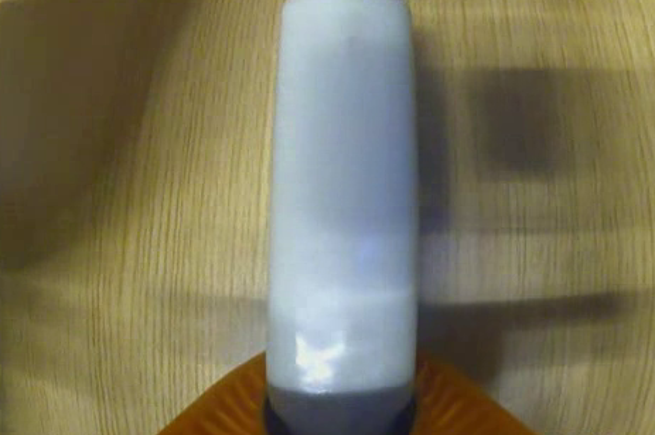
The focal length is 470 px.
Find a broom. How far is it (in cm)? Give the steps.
Position in the image: (340, 208)
Edge pixels: (270, 319), (418, 323)
Size in the image = sqrt((418 - 270)**2 + (323 - 319)**2) = 148 px
True size ~ 3.5 cm
Depth = focal length * true size / size in the image = 470 * 3.5 / 148 = 11.1 cm
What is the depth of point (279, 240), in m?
0.11
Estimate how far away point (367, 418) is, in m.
0.10
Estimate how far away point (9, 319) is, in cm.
18.3
